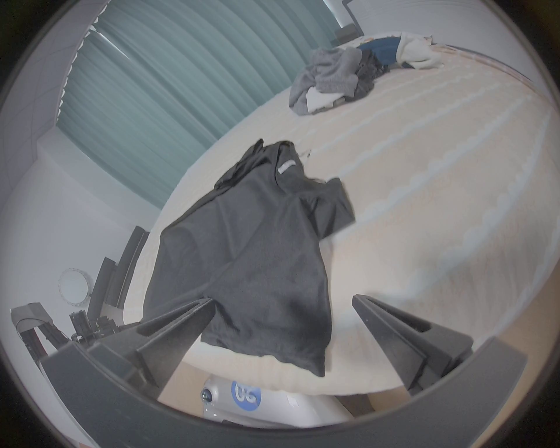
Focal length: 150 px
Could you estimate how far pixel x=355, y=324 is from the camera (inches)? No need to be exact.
about 4 in
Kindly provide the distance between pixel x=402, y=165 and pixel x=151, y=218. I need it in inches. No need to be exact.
about 115 in
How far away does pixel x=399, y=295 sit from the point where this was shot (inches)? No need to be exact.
about 3 in
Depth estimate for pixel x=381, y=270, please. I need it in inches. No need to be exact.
about 4 in
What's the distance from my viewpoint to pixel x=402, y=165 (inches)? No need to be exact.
about 5 in
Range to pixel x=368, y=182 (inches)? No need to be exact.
about 6 in
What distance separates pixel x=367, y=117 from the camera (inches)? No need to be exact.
about 8 in
